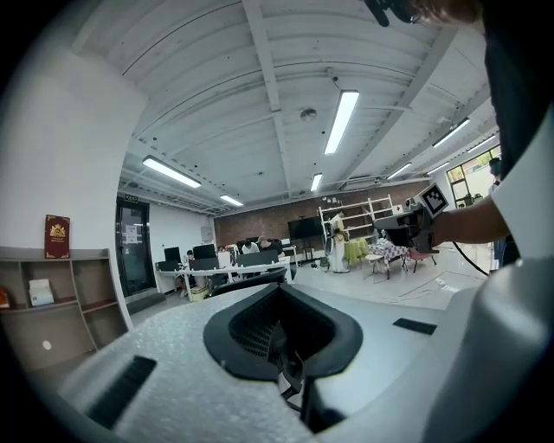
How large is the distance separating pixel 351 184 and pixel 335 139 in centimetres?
351.7

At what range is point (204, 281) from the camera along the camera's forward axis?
284.8 cm

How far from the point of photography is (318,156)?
2.892m

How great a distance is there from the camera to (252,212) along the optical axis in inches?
202.49

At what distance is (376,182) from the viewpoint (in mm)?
4487

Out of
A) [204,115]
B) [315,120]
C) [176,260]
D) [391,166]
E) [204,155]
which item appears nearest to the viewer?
[204,115]

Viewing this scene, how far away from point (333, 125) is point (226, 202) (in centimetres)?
431.7

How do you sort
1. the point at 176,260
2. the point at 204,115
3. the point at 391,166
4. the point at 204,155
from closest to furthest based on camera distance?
the point at 204,115 < the point at 204,155 < the point at 176,260 < the point at 391,166

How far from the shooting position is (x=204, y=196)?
3937mm

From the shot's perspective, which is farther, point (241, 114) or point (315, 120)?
point (315, 120)

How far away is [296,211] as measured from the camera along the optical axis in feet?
16.258

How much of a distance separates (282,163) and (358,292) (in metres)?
2.973

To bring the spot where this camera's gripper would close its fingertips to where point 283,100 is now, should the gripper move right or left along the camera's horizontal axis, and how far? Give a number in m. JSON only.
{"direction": "right", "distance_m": 0.067}

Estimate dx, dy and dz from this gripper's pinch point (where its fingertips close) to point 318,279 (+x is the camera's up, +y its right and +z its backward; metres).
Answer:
(-1.434, 1.026, -2.933)

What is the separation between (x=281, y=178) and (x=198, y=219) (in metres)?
3.752

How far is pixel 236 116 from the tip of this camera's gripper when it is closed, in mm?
2098

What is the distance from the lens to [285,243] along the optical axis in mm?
4876

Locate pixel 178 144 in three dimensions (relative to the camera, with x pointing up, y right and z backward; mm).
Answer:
(1227, -1614, -1663)

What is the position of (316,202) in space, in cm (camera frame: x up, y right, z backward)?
(68.9, 148.4, -489.1)

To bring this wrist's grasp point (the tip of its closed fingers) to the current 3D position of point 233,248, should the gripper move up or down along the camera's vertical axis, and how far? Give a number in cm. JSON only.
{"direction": "down", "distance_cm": 58.5}

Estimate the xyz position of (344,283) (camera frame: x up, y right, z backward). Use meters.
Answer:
(-1.357, 1.432, -2.457)

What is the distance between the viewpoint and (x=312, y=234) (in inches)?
190.20

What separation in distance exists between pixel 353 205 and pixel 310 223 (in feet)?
6.061

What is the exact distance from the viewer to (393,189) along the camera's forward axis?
442.8cm

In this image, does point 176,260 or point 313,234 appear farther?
point 313,234

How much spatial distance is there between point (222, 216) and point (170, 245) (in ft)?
7.592

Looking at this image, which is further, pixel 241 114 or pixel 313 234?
pixel 313 234
